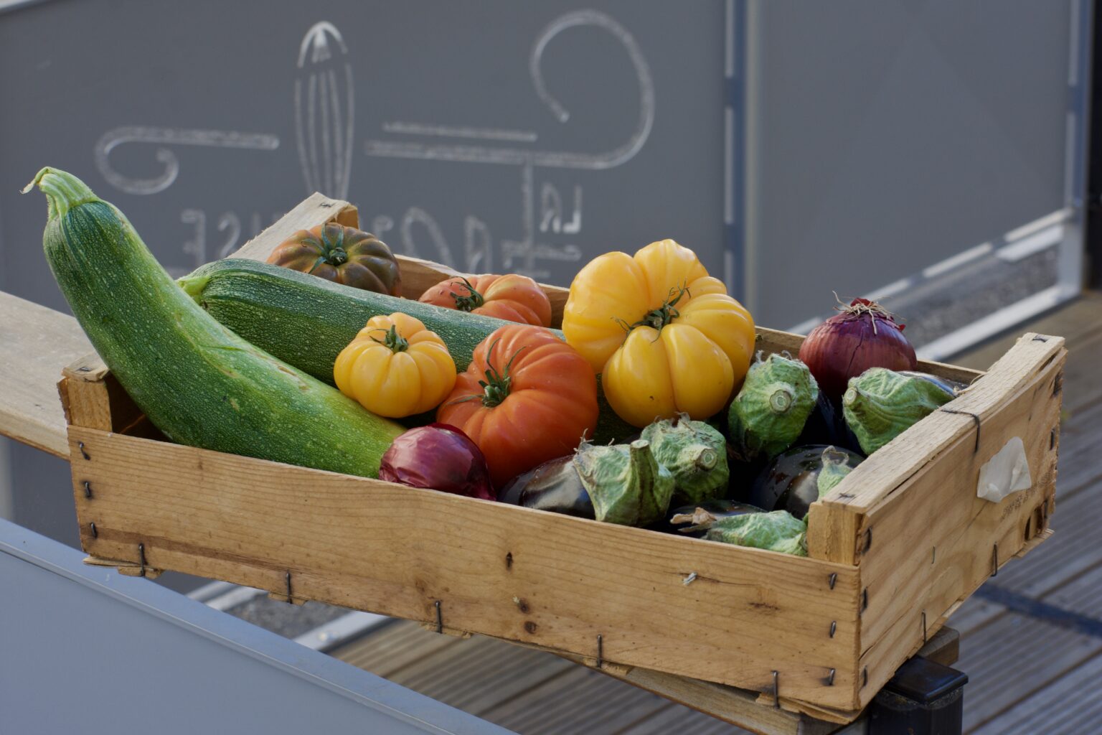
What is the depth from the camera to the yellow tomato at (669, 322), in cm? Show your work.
Edges: (606, 253), (714, 415)
True size parallel to the image plane ≈ 11.1 cm
Size in pixels = sqrt((714 - 606)^2 + (415 - 253)^2) = 195 px
Focal length ≈ 3750 px
Distance = focal length * true size / size in pixels = 3750 * 11.1 / 195 = 213.5 cm
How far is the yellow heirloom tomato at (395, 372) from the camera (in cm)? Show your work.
Edges: (357, 333), (439, 405)
True size parallel to the image plane ≈ 6.3 cm
Size in pixels = sqrt((439 - 357)^2 + (405 - 333)^2) = 109 px
Distance = focal length * true size / size in pixels = 3750 * 6.3 / 109 = 216.7 cm
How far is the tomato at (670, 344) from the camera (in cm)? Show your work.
Edges: (605, 253), (714, 415)
True size parallel to the image plane ≈ 11.1 cm
Size in pixels = sqrt((714 - 605)^2 + (415 - 253)^2) = 195 px
Distance = focal length * true size / size in pixels = 3750 * 11.1 / 195 = 213.5 cm
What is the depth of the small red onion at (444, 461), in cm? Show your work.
Edges: (378, 472), (495, 492)
True size parallel to the image plane ≈ 6.7 cm
Size in pixels = sqrt((495 - 378)^2 + (492 - 472)^2) = 119 px
Distance = focal length * true size / size in pixels = 3750 * 6.7 / 119 = 211.1 cm
